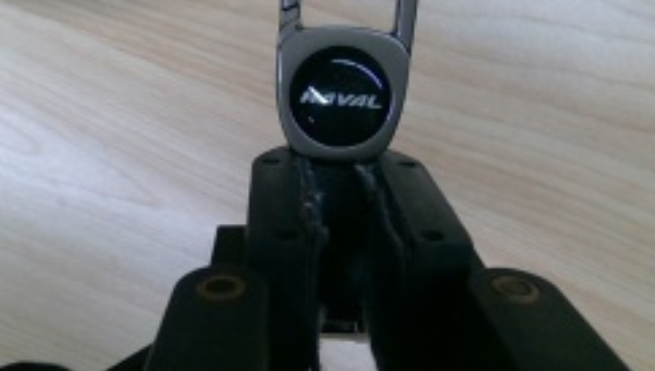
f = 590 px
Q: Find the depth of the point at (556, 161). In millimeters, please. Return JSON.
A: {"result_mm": 228}
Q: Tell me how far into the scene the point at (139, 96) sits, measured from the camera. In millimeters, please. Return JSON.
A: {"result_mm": 216}
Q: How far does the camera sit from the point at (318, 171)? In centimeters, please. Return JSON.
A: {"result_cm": 9}
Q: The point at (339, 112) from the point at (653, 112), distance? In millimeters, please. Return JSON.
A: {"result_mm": 188}
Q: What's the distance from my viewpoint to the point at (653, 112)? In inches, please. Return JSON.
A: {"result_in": 9}
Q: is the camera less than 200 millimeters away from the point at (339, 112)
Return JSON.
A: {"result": true}
